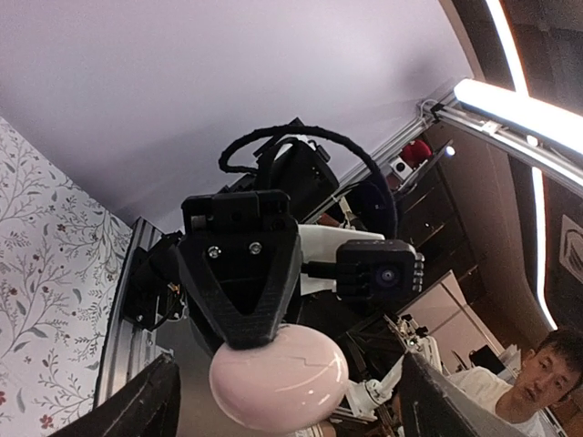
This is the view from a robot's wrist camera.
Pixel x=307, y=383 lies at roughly 9 cm from the camera.
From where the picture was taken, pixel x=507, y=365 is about 227 cm away.
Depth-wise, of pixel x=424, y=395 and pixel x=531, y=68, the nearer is pixel x=424, y=395.
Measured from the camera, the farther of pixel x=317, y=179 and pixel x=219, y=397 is pixel x=317, y=179.
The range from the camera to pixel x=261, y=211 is 18 cm.
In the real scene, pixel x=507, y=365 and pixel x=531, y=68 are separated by 262 cm, point to point.
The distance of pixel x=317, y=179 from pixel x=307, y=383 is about 19 cm.
